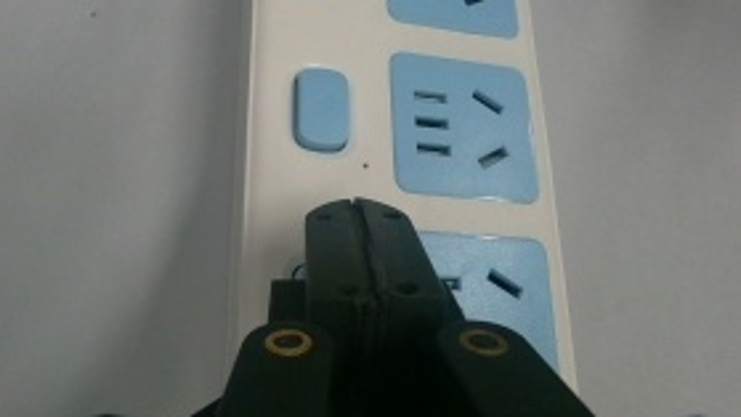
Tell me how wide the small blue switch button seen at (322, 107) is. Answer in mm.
12 millimeters
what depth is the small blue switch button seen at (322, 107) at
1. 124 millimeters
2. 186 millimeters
1. 124 millimeters
